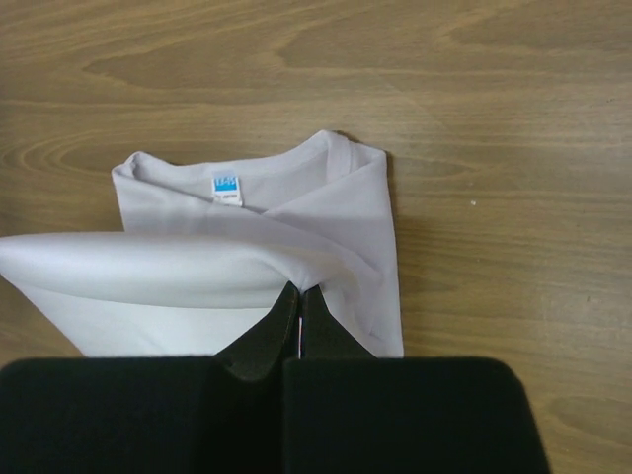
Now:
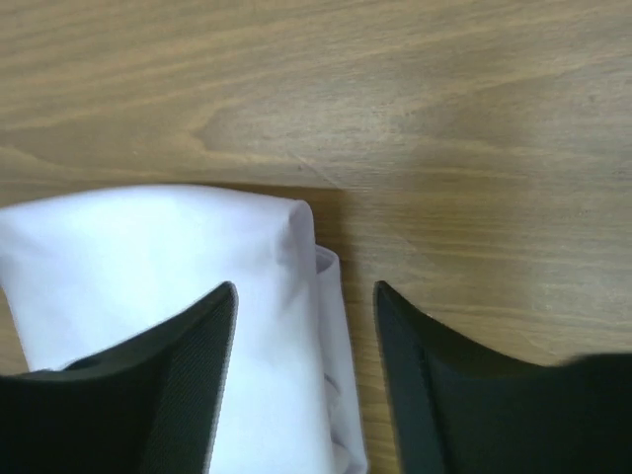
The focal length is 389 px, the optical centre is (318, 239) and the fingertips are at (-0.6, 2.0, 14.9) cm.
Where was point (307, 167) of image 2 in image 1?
[385, 79]
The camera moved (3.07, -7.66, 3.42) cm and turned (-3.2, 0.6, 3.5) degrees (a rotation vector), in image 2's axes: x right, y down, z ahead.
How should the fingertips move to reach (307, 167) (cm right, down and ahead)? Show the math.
Match in image 1: (385, 79)
Lens distortion: small
With the camera's turn undone = (385, 79) rotated by (3.2, -0.6, -3.5) degrees = (372, 49)
Parallax in y = 49 - 167 = -118 px
Pixels from centre = 49 - 239 = -190 px
Depth = (focal length * move down - pixels from centre * move ahead) / parallax = (389 * (-7.66) - (-190) * 3.42) / (-118) = (-2979.74 - (-649.8)) / (-118) = -2329.94 / (-118) = 19.7 cm
Right of the camera = (x - centre x) * depth / focal length = (307 - 318) * 19.7 / 389 = -0.6 cm
Down from the camera = (y - centre y) * depth / focal length = (167 - 239) * 19.7 / 389 = -3.6 cm
Offset = (right, down, depth) - fingertips = (-0.6, -3.6, 19.7) - (-0.6, 2.0, 14.9) = (0.0, -5.6, 4.8) cm
Would the fingertips close on that exact spot? no
